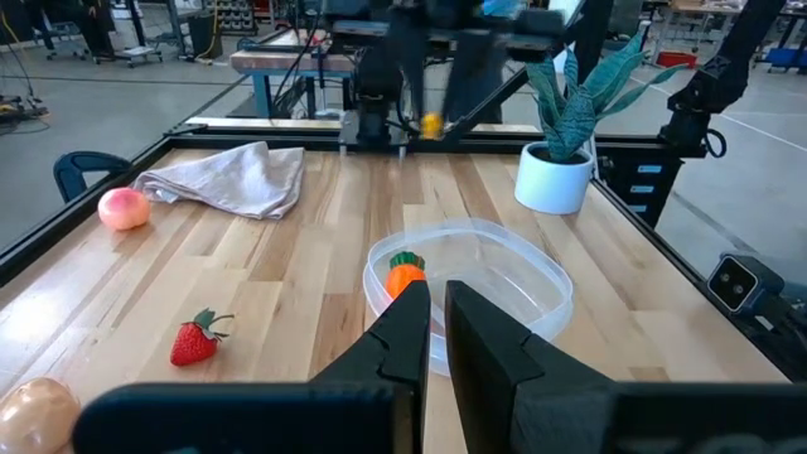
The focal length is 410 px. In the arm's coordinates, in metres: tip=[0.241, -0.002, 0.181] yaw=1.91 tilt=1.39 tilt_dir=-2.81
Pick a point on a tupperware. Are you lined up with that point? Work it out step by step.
Tupperware: pixel (530, 273)
Where the gripper would land if lowered straight down: below the picture
Error right in the picture ≈ 0.127 m
Error up in the picture ≈ 0.271 m
Picture right, in the arm's axes = (cos(yaw), sin(yaw)) = (cos(1.91), sin(1.91)) = (-0.333, 0.943)
Picture up, in the arm's axes = (-sin(yaw), cos(yaw)) = (-0.943, -0.333)
Move = error right · picture right + error up · picture up = 0.127 · (-0.333, 0.943) + 0.271 · (-0.943, -0.333) = (-0.298, 0.030) m
Target = tip + move = (0.241, -0.002) + (-0.298, 0.030) = (-0.057, 0.028) m
Length of the move = √((-0.298)² + 0.030²) = 0.300 m
Lined up (within 0.02 m)? 0.300 ≥ 0.02, so no
